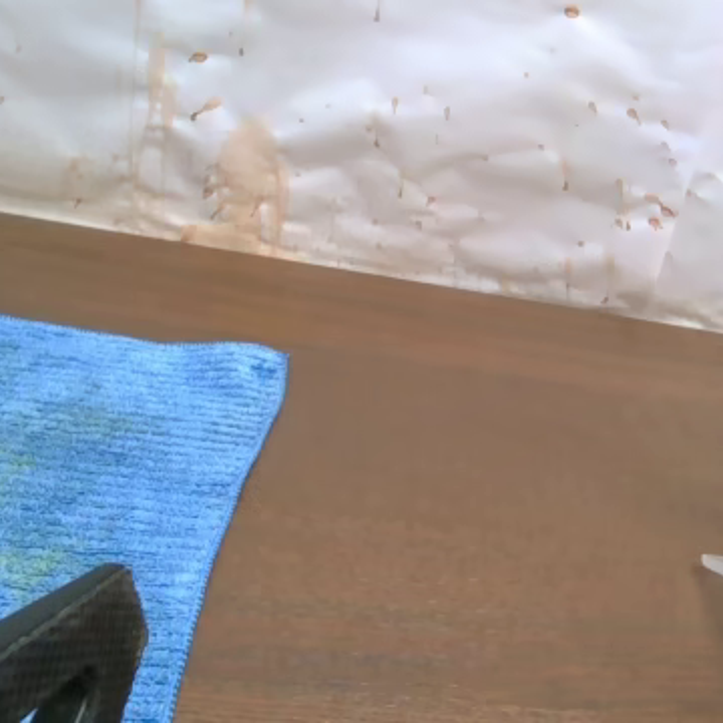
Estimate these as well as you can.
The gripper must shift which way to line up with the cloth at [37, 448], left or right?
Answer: left
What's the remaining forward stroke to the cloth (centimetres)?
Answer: 19.3
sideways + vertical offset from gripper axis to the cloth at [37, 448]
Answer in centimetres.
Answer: left: 22.0 / down: 11.3
